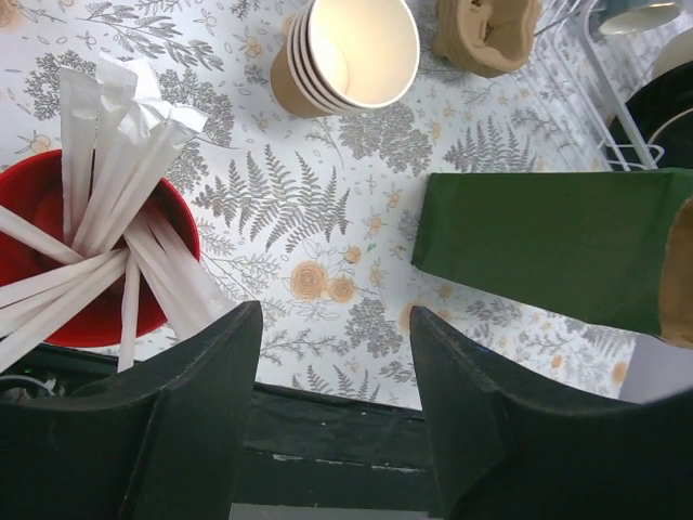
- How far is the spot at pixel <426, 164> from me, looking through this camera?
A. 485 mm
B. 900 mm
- A. 485 mm
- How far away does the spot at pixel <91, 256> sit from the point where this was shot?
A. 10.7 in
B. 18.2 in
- A. 10.7 in
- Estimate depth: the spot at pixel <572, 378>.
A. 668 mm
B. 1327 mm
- A. 668 mm
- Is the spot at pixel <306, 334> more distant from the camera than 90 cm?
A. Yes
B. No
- B. No
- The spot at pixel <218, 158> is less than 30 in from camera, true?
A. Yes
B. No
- A. Yes
